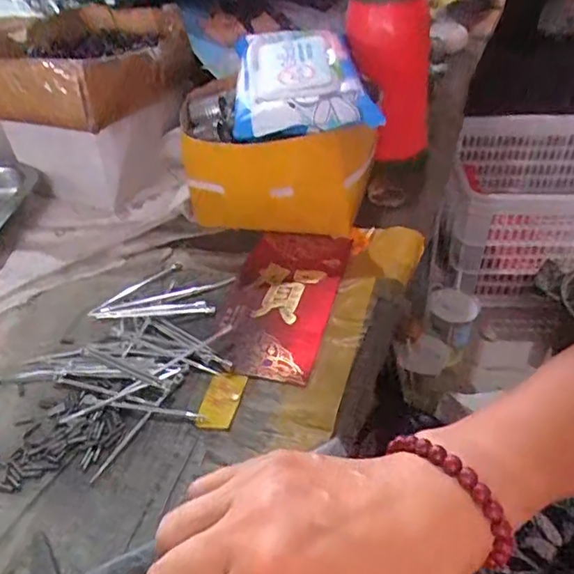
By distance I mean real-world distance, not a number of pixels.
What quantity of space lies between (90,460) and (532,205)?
108.0 cm

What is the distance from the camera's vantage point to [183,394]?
0.374 m

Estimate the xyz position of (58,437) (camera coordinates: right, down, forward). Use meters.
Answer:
(-0.148, 0.097, 0.356)

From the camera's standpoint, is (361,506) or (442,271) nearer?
(361,506)

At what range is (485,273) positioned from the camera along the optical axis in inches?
48.59

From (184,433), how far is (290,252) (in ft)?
0.612

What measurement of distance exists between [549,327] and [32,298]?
3.737 ft

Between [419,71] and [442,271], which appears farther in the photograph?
[442,271]

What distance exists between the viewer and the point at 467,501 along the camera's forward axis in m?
0.227

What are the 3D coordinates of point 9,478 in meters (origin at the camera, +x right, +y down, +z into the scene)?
(-0.171, 0.118, 0.339)

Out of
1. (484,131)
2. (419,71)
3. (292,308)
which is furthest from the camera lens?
(484,131)

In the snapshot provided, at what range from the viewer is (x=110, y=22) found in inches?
23.27

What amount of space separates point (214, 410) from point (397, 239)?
22.4 centimetres

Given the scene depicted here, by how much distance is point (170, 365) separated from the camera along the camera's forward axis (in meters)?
0.392

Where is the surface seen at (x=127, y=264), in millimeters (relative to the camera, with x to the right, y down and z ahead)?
(-144, -20, 496)

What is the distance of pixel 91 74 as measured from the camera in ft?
1.481

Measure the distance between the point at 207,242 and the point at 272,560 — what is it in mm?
347

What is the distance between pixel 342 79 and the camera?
0.435 m

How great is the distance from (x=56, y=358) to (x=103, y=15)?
39.3 cm

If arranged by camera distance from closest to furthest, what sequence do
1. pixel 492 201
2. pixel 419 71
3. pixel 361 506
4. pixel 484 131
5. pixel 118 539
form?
pixel 361 506
pixel 118 539
pixel 419 71
pixel 492 201
pixel 484 131

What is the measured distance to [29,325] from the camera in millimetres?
453

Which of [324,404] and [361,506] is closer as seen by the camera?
[361,506]

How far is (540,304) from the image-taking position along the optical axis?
1247 mm
